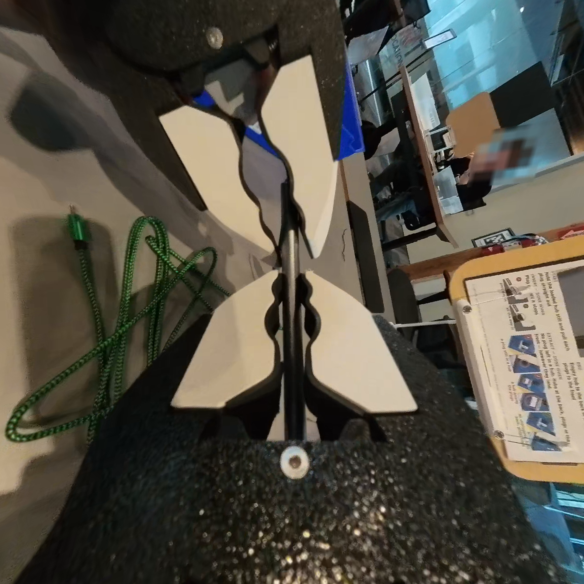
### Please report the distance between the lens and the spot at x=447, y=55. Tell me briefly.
The camera is 361 cm from the spot at x=447, y=55.

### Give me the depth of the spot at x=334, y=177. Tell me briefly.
It's about 12 cm away.

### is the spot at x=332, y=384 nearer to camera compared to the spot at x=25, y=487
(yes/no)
yes

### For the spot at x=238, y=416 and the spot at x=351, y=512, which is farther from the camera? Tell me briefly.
The farther one is the spot at x=238, y=416.

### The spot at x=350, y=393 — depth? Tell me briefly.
Approximately 7 cm.

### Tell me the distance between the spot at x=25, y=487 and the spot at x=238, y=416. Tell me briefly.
I'd say 15 cm.

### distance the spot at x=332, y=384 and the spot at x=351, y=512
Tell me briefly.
3 cm or so.

